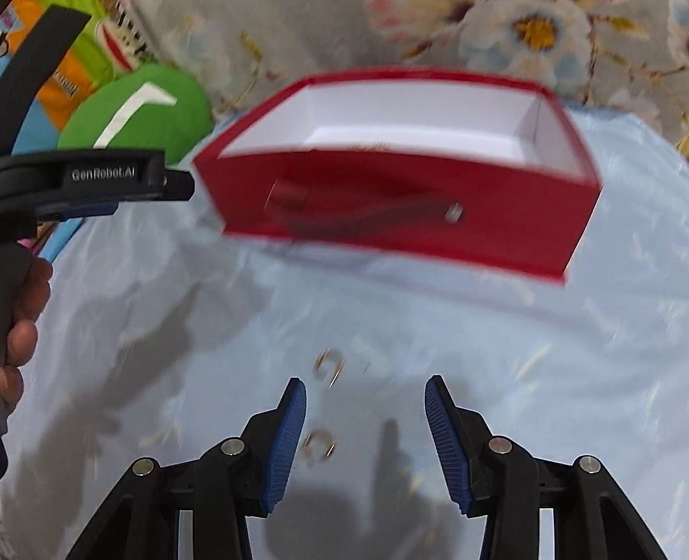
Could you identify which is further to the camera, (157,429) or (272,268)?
(272,268)

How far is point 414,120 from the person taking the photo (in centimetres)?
38.8

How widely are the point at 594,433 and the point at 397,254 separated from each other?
198 millimetres

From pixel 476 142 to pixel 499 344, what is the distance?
0.935 ft

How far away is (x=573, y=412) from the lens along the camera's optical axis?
5.50 inches

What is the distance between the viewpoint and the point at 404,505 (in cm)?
12.9

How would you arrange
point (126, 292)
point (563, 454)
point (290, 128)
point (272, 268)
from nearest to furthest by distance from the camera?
1. point (563, 454)
2. point (272, 268)
3. point (126, 292)
4. point (290, 128)

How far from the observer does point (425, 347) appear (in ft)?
0.629

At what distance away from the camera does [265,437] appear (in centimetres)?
8.0

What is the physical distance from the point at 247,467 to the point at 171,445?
5.94 inches

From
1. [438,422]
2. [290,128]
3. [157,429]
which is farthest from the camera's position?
[290,128]

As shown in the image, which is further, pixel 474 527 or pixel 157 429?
pixel 157 429

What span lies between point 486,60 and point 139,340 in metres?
0.593

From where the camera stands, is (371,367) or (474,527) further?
(371,367)

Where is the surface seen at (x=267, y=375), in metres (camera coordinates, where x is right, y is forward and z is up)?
(-0.051, 0.196, -0.062)

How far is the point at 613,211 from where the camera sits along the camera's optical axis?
0.255m

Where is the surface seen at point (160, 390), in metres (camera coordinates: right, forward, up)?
(-0.142, 0.200, -0.080)

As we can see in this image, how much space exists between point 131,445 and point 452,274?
27.7cm

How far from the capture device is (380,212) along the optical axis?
203mm

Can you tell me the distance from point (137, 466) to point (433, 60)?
57.7 cm

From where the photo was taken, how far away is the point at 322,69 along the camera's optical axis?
0.480 metres

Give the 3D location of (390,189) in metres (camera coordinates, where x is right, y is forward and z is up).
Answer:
(0.031, 0.210, 0.063)

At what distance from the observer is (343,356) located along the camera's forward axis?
19.7 cm
